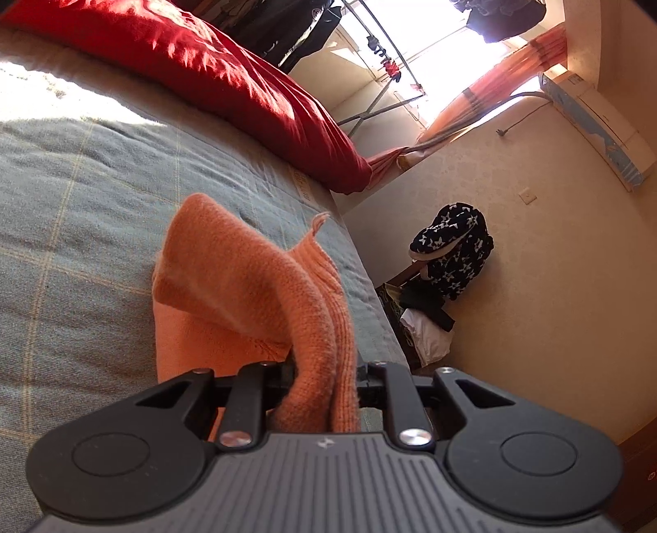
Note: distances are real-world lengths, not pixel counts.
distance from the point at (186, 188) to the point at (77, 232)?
That's roughly 20.7 cm.

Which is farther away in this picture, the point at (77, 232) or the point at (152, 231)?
the point at (152, 231)

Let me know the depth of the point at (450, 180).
171.0 cm or so.

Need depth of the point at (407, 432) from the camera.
It's roughly 6.3 cm from the lens.

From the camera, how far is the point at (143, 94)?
About 42.1 cm from the camera.

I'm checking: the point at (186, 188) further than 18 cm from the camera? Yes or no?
Yes

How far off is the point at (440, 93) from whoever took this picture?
About 178.8 cm.

